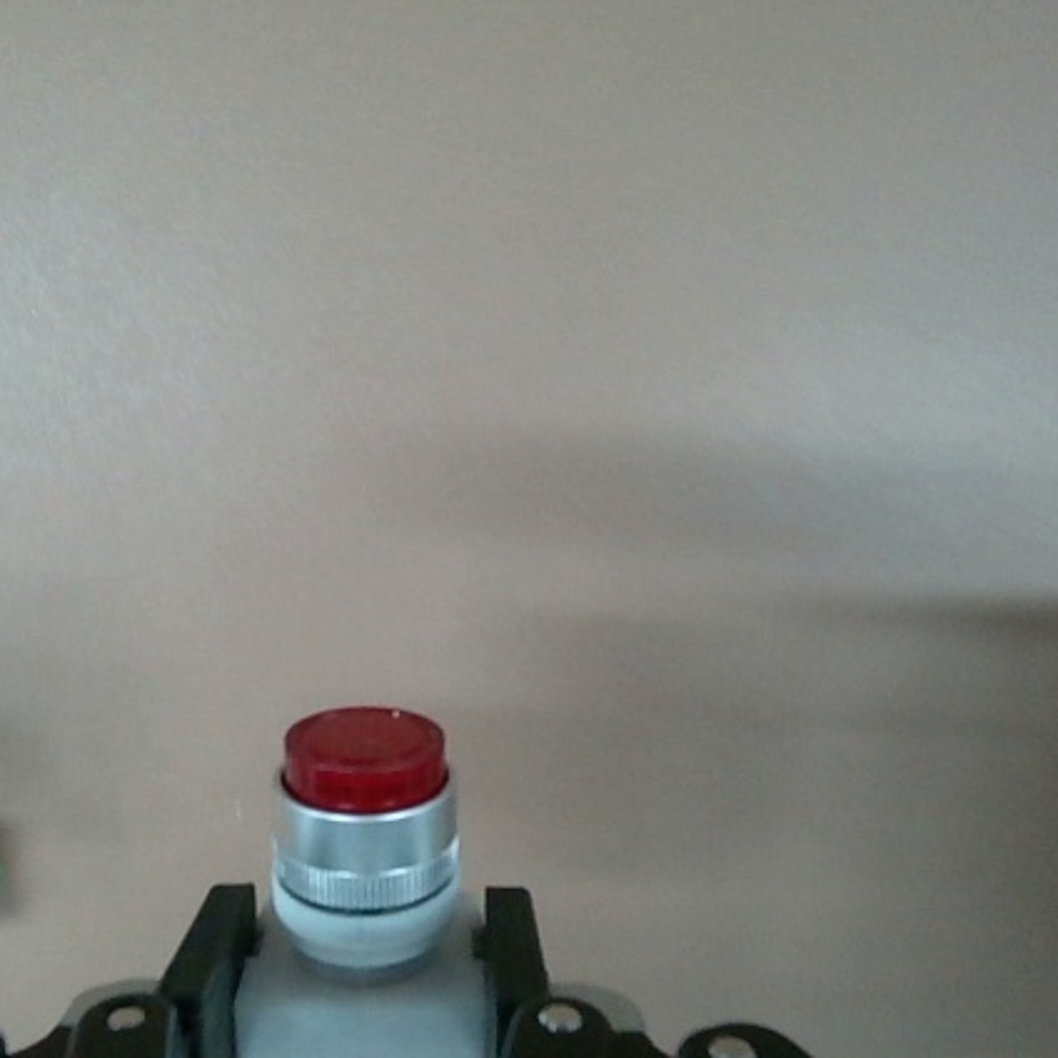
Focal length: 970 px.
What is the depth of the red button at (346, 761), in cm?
13.9
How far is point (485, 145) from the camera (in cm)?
27.9
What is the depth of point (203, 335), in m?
0.29
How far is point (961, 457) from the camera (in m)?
0.30
